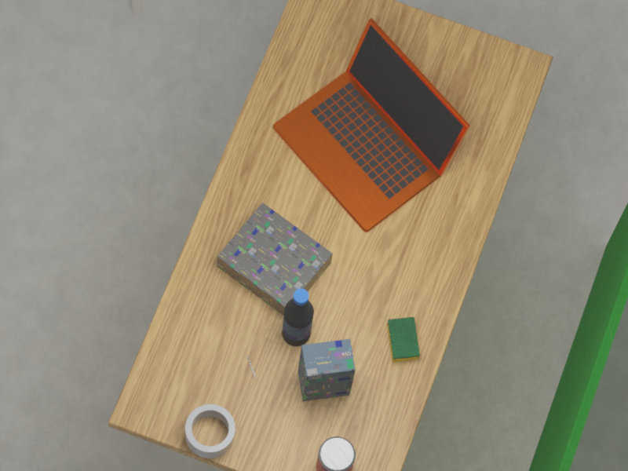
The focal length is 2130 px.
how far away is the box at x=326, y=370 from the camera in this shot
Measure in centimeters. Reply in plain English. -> The box at x=326, y=370 appears at a camera distance of 423 cm.
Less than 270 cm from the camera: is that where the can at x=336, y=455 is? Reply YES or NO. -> NO
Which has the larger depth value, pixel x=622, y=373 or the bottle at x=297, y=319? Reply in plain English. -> Comparing pixel x=622, y=373 with the bottle at x=297, y=319, the object at greater depth is pixel x=622, y=373.
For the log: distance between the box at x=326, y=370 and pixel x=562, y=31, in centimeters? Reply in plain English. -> The segment joining the box at x=326, y=370 and pixel x=562, y=31 has a length of 185 cm.
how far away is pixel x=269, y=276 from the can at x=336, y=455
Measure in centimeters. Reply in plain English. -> The real-world distance between the can at x=336, y=455 and pixel x=269, y=276 is approximately 42 cm.
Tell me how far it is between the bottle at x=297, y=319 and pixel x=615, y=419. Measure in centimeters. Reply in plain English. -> The vector from the bottle at x=297, y=319 to pixel x=615, y=419 has a length of 137 cm.
